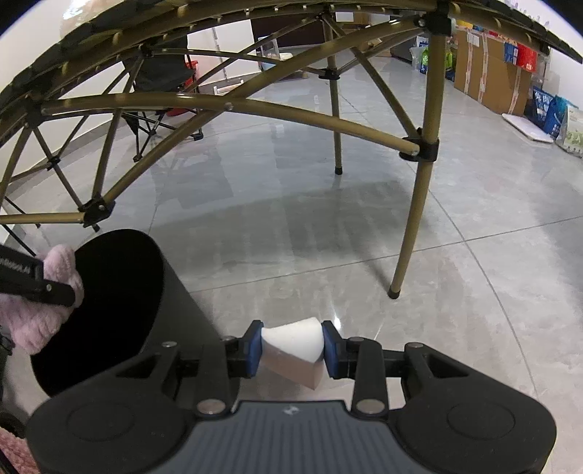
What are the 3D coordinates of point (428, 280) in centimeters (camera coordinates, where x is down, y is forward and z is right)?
(3.4, 51.0, 27.9)

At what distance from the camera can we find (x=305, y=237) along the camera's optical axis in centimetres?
61.8

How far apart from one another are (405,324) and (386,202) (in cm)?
33.9

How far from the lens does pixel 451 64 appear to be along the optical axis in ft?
4.988

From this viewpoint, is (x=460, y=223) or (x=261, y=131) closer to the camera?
(x=460, y=223)

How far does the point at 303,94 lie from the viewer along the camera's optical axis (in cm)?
128.9

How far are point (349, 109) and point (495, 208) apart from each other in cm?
79.0

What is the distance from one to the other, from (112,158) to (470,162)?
1.670 m

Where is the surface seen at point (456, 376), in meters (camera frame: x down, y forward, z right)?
(0.035, 0.069, 0.051)

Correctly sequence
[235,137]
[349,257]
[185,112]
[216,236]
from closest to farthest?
[349,257]
[216,236]
[235,137]
[185,112]

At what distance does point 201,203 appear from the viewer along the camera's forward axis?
74.5 centimetres

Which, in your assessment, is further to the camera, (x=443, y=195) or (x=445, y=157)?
(x=445, y=157)

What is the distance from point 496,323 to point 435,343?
155 millimetres

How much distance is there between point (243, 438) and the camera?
0.046 meters

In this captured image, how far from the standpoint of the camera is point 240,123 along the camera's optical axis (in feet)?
3.573

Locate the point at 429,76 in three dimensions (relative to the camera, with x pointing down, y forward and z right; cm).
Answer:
(-18.7, 19.7, 13.7)

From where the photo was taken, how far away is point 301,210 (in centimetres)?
67.3

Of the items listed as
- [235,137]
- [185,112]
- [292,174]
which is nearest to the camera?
[292,174]

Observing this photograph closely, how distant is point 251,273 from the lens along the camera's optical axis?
1.869 ft

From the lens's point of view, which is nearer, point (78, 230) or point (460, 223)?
point (460, 223)

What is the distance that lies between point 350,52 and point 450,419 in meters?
3.526

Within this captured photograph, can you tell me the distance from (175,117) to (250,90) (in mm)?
1483

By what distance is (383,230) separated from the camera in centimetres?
60.6
